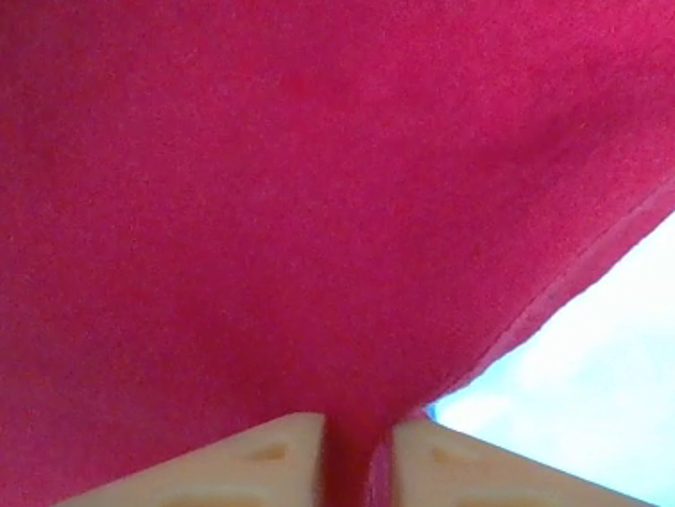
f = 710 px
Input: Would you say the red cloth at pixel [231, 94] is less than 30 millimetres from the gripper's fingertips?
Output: No
